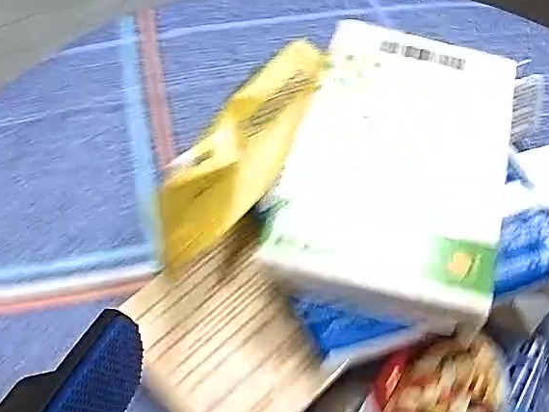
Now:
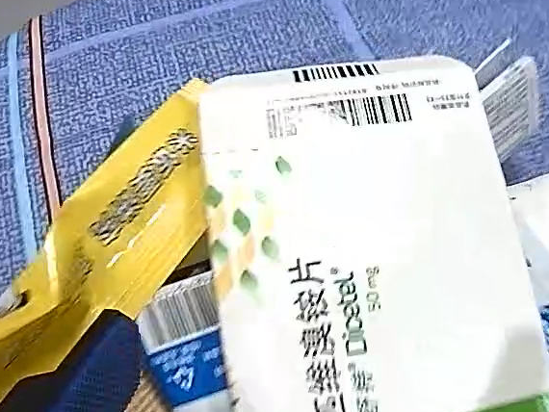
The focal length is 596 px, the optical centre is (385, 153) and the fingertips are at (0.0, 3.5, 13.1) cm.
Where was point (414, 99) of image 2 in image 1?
[465, 60]
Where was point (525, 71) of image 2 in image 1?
[535, 82]
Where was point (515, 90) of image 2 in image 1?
[527, 91]
